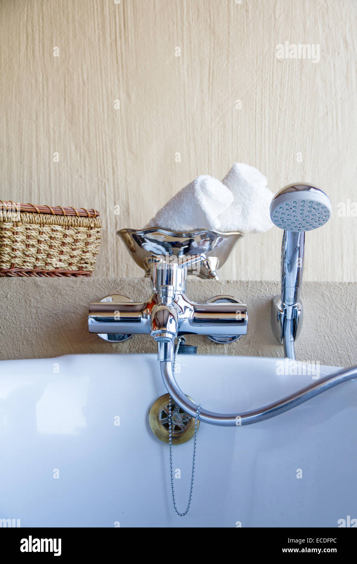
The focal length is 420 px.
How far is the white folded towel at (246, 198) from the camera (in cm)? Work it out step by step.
Edges: (243, 163), (243, 233)
Actual size: about 12.8 cm
Size in the image = 233 - 163 = 70 px
Distance from the camera = focal length * actual size / size in the image = 420 * 12.8 / 70 = 76.8 cm
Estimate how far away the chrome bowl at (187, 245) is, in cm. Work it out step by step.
Edges: (124, 243), (242, 236)
Actual size: about 20.6 cm
Size in the image = sqrt((242 - 124)^2 + (243 - 236)^2) = 118 px
Distance from the camera = focal length * actual size / size in the image = 420 * 20.6 / 118 = 73.3 cm
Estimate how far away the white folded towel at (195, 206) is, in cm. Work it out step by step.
Edges: (145, 226), (233, 196)
Actual size: about 16.1 cm
Size in the image = sqrt((233 - 145)^2 + (226 - 196)^2) = 93 px
Distance from the camera = focal length * actual size / size in the image = 420 * 16.1 / 93 = 72.7 cm
